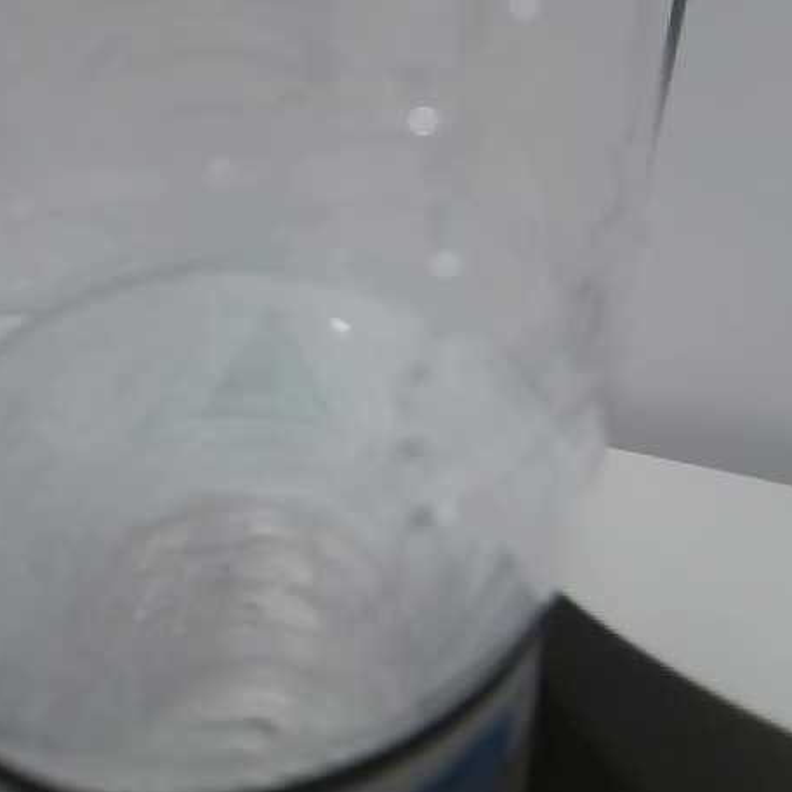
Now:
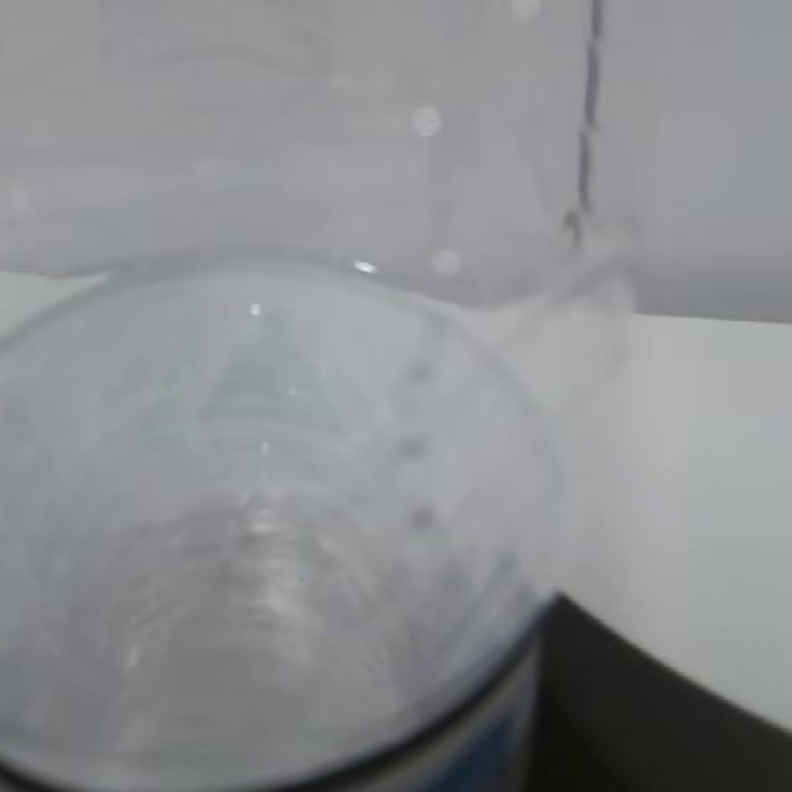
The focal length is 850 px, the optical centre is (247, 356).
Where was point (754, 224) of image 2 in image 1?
[752, 384]
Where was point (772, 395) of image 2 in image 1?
[750, 562]
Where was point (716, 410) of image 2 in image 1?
[698, 571]
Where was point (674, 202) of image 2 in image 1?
[680, 353]
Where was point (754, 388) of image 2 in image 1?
[735, 552]
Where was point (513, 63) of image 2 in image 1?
[544, 204]
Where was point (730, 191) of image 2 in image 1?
[732, 352]
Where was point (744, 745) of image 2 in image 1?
on the gripper
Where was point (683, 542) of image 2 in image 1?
hidden
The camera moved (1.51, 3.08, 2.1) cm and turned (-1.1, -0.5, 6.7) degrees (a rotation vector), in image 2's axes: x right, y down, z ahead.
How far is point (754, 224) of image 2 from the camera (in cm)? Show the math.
Match in image 1: (752, 384)
Lens distortion: small
Without the rotation = (752, 384) rotated by (1.1, 0.5, -6.7) degrees = (761, 308)
Parallax in y = 308 - 224 = 84 px
Pixels from centre = 308 - 356 = -48 px
Depth = (focal length × move down - pixels from centre × move ahead) / parallax = (850 × 3.08 - (-48) × 2.1) / 84 = (2618 - (-100.8)) / 84 = 2718.8 / 84 = 32.4 cm
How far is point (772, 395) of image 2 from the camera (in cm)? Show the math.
Match in image 1: (750, 562)
Lens distortion: small
Without the rotation = (750, 562) rotated by (1.1, 0.5, -6.7) degrees = (778, 485)
Parallax in y = 485 - 395 = 90 px
Pixels from centre = 485 - 356 = 129 px
Depth = (focal length × move down - pixels from centre × move ahead) / parallax = (850 × 3.08 - 129 × 2.1) / 90 = (2618 - 270.9) / 90 = 2347.1 / 90 = 26.1 cm
